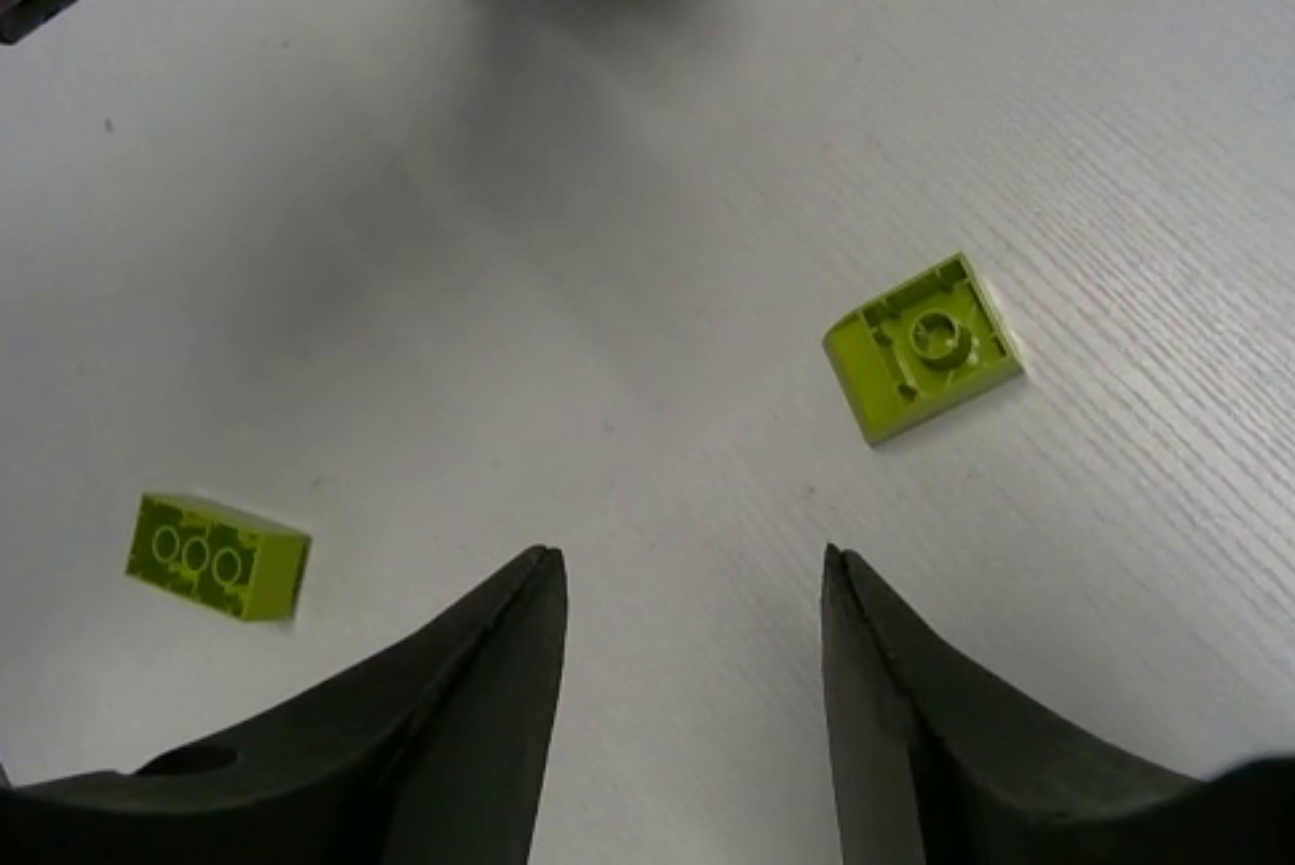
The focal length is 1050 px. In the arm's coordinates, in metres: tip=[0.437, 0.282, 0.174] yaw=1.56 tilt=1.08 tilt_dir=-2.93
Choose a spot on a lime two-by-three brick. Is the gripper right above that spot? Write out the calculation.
Lime two-by-three brick: at (228, 561)
Where the gripper would land: (925, 593)
Gap right in the image ≈ -0.246 m
Gap up in the image ≈ 0.010 m
Image right, in the arm's axes = (cos(yaw), sin(yaw)) = (cos(1.56), sin(1.56)) = (0.011, 1.000)
Image up, in the arm's axes = (-sin(yaw), cos(yaw)) = (-1.000, 0.011)
Move = gap right × image right + gap up × image up = -0.246 × (0.011, 1.000) + 0.010 × (-1.000, 0.011) = (-0.013, -0.246) m
Goal = tip + move = (0.437, 0.282) + (-0.013, -0.246) = (0.424, 0.036) m
Length of the move = √((-0.013)² + (-0.246)²) = 0.246 m
Lined up (within 0.02 m)? 0.246 ≥ 0.02, so no
